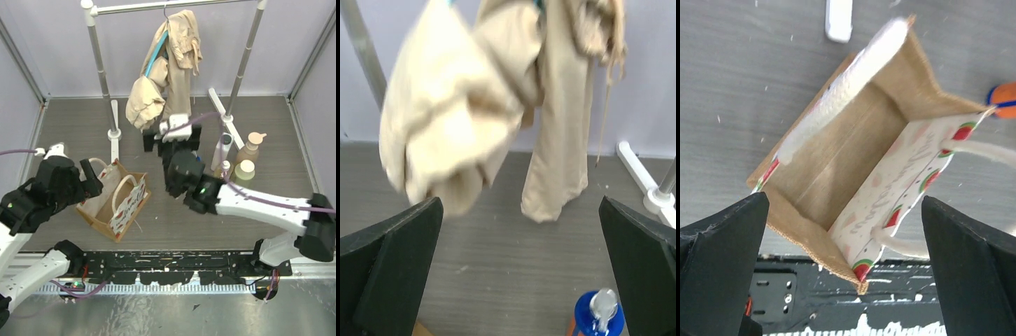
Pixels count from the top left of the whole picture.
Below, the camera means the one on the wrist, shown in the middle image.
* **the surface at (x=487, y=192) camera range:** 62.2 centimetres
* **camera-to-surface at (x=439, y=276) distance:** 49.3 centimetres
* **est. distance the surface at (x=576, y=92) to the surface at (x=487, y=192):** 34.7 centimetres
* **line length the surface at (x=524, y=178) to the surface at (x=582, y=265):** 24.1 centimetres
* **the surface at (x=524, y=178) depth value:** 64.6 centimetres
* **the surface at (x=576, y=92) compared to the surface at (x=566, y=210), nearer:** the surface at (x=576, y=92)
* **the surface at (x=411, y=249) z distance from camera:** 11.5 centimetres
